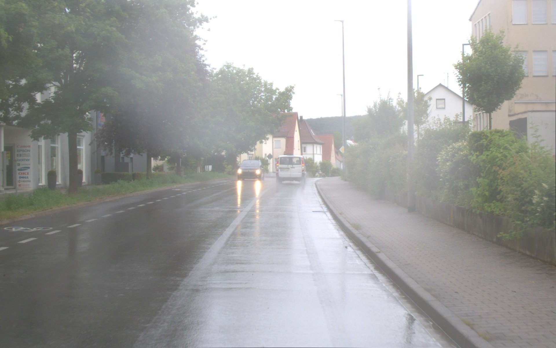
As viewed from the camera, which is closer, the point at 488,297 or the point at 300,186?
the point at 488,297

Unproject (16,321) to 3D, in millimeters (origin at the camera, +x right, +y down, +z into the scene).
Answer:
(-2396, 1380, 9148)

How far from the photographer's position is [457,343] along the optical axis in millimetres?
8469

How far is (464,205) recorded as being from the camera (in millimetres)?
19505

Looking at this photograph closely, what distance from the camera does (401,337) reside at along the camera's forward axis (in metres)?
8.73

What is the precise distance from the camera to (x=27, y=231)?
66.9 ft

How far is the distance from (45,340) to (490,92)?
25.2 metres

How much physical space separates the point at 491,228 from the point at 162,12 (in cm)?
2382

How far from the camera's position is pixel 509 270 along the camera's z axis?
12.5m

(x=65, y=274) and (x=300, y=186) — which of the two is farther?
(x=300, y=186)

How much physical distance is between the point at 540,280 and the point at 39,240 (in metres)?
10.3

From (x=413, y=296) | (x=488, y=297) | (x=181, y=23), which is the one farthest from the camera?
(x=181, y=23)

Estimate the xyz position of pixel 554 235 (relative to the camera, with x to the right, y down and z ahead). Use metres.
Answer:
(3.58, 0.83, 12.76)

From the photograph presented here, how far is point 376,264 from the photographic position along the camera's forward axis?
14.8m

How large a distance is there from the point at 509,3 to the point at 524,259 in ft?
175

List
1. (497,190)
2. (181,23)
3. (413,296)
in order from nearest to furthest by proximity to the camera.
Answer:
1. (413,296)
2. (497,190)
3. (181,23)

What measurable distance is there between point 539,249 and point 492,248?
179cm

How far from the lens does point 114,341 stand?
27.0ft

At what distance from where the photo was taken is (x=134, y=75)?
33.5m

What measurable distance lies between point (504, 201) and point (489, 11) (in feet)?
190

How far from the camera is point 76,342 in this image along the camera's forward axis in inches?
320

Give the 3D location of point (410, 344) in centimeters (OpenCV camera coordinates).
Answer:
(113, 145, 834)

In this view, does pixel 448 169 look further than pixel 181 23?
No
